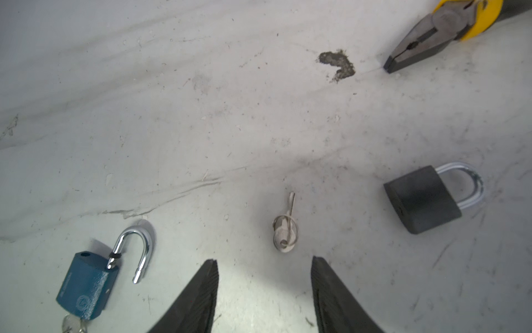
1. Turn this photo 90° to the right: does the black padlock seen at (x=425, y=206) end up below or above the blue padlock seen at (x=82, y=297)?
below
2. The blue padlock seen at (x=82, y=297) would linger in the frame longest under a pan in which direction, right or left?
left
3. After turning this image 90 degrees to the left, is the black padlock seen at (x=425, y=206) in the top or bottom half?
top
